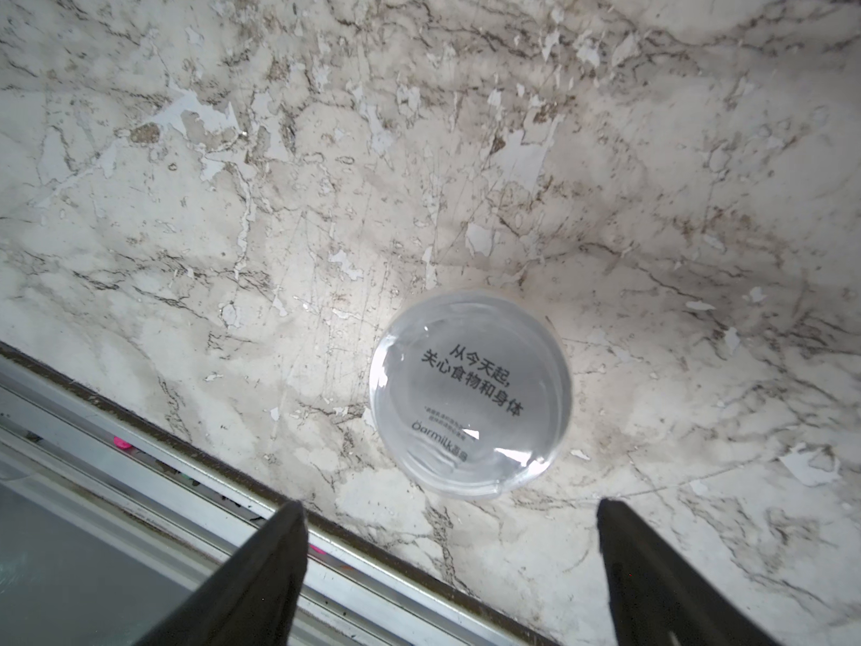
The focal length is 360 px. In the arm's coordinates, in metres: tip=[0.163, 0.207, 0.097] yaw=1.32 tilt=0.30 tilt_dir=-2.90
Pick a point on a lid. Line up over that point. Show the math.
Lid: pixel (467, 371)
Where the gripper would land: (461, 448)
Offset right in the image ≈ 0.002 m
Offset up in the image ≈ 0.027 m
Image right, in the arm's axes = (cos(yaw), sin(yaw)) = (cos(1.32), sin(1.32)) = (0.248, 0.969)
Image up, in the arm's axes = (-sin(yaw), cos(yaw)) = (-0.969, 0.248)
Move = offset right × image right + offset up × image up = 0.002 × (0.248, 0.969) + 0.027 × (-0.969, 0.248) = (-0.026, 0.009) m
Goal = tip + move = (0.163, 0.207) + (-0.026, 0.009) = (0.137, 0.216) m
Length of the move = √((-0.026)² + 0.009²) = 0.028 m
Lined up already (within 0.02 m)? 0.028 ≥ 0.02, so no
